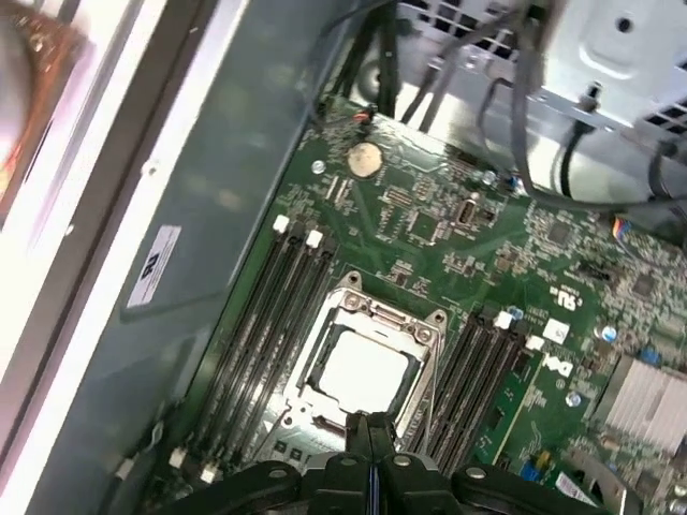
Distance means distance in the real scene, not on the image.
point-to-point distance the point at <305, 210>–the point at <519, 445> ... 189 mm
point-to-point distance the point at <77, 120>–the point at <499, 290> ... 290 mm
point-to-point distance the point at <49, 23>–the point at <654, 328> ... 411 mm
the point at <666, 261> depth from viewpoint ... 248 mm
